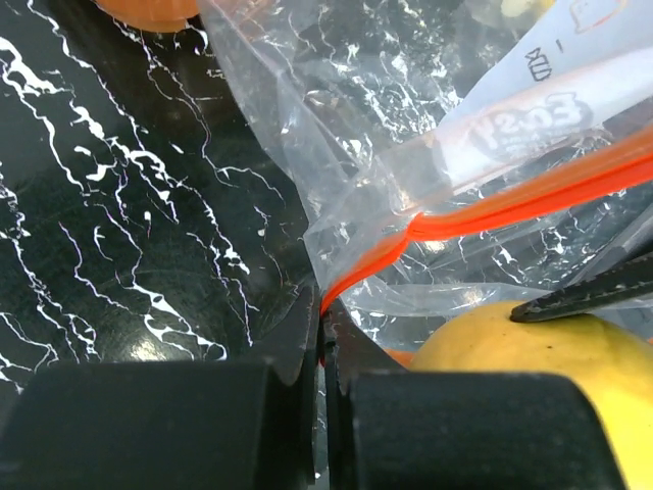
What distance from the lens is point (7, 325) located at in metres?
0.281

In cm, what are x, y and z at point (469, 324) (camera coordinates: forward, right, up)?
(10.9, 3.9, -2.1)

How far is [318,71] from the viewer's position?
1.088 feet

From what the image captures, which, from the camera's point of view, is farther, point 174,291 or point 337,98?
point 337,98

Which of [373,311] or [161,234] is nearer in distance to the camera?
[161,234]

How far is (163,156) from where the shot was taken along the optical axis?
1.043 feet

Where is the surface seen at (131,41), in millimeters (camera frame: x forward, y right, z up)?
(317, -159, 167)

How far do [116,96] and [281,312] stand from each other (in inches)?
8.54

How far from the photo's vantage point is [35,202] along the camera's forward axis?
29.1 cm

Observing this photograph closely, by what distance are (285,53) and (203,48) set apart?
2.78 inches

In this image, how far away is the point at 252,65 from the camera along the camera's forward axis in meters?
0.320

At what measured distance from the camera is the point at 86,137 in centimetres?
30.3

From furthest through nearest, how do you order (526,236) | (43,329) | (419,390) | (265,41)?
(526,236), (265,41), (43,329), (419,390)

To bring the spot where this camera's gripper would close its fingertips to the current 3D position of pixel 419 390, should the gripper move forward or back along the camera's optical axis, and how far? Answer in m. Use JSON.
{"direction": "back", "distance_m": 0.115}

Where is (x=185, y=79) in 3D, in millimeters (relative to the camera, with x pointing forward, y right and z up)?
(326, -118, 140)

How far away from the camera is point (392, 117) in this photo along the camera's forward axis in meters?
0.356

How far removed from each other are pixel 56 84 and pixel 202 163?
0.397 feet

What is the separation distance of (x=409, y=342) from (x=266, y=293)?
0.450ft

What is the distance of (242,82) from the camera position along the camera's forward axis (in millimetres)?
328

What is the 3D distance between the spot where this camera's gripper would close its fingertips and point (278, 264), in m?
0.192

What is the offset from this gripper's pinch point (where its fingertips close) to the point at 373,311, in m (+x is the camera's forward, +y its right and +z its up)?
(0.200, 0.042, -0.036)

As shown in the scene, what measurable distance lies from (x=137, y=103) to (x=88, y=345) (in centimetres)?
19.1

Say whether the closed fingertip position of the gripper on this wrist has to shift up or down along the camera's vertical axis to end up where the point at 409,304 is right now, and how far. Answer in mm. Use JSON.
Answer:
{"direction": "down", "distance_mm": 31}

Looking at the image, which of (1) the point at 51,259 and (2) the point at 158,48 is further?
(2) the point at 158,48

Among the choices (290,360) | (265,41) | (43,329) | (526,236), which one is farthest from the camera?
(526,236)

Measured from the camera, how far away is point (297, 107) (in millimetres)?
323

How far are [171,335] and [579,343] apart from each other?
0.286 m
